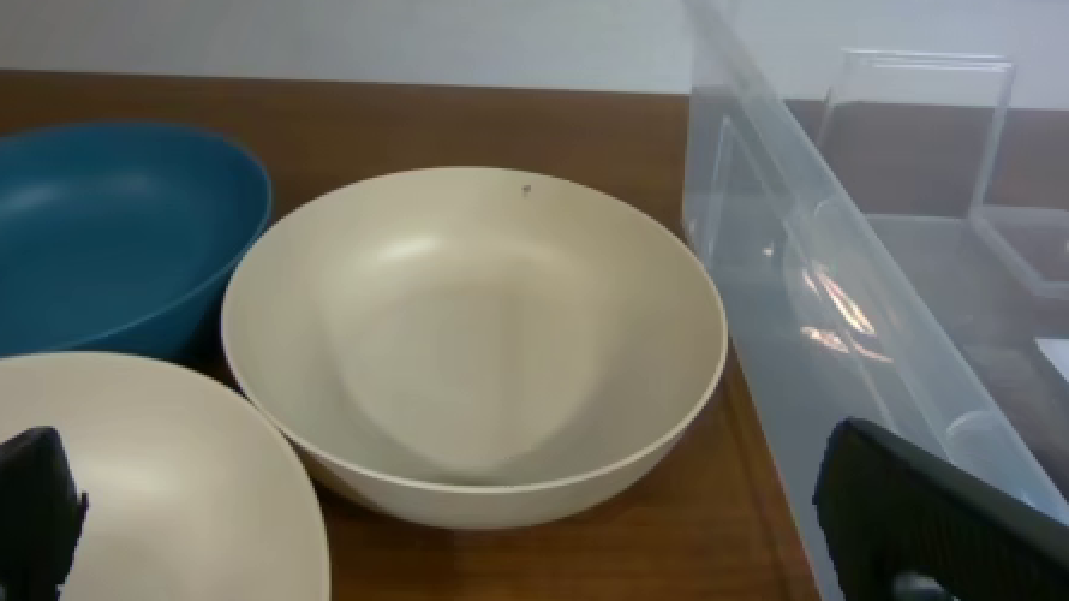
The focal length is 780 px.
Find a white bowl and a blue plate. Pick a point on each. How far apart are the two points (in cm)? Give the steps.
White bowl: pixel (472, 320), depth: about 37.2 cm
Blue plate: pixel (56, 241), depth: about 42.6 cm
Gap across the image: about 22.9 cm
Depth gap = 42.6 - 37.2 = 5.4 cm
Straight-line distance = sqrt(gap across the image^2 + depth gap^2) = sqrt(22.9^2 + 5.4^2) = 23.5 cm
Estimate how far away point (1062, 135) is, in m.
0.394
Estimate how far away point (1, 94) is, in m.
0.608
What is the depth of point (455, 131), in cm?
55.6
